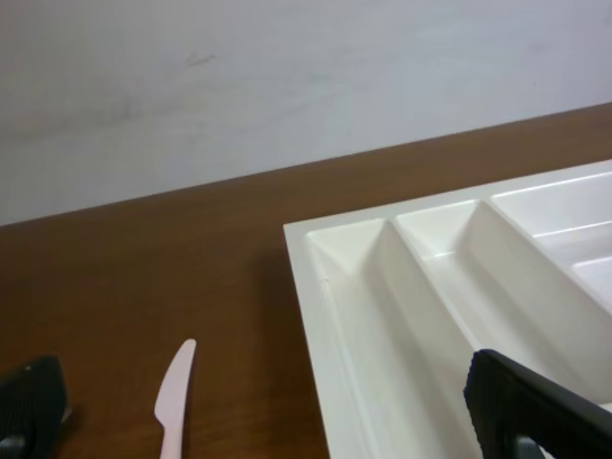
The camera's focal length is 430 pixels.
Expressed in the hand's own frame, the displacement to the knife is 69 millimeters to the left, 176 millimeters down and 140 millimeters forward.
